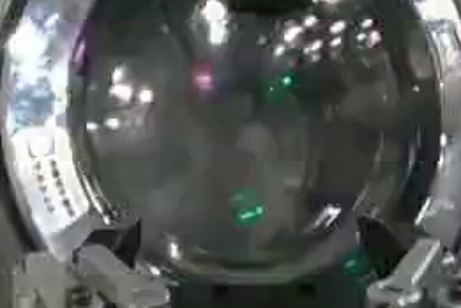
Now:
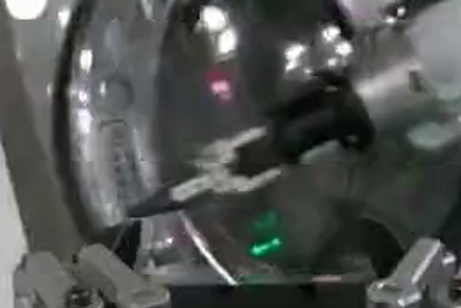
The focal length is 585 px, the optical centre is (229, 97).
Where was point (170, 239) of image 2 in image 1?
hidden
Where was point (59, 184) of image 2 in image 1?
out of view
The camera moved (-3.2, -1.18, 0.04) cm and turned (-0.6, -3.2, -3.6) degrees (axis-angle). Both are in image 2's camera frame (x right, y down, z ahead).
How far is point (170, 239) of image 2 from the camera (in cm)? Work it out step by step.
Match in image 1: hidden, so can't triangulate
Estimated depth ≈ 57.4 cm
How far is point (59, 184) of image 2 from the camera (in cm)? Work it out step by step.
Match in image 1: out of view, so can't triangulate
Estimated depth ≈ 58.9 cm
